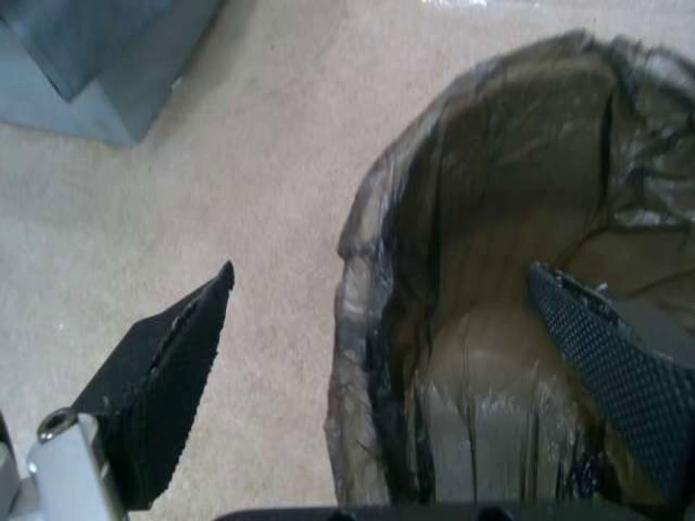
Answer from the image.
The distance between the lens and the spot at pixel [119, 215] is 48.1 centimeters.
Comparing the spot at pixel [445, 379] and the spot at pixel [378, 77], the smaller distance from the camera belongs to the spot at pixel [445, 379].
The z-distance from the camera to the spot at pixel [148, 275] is 43.5 centimeters.
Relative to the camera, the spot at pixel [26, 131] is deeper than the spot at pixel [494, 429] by 24.2 centimeters.
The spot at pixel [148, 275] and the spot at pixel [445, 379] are 35.8 centimeters apart.
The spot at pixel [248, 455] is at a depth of 33.9 centimeters.
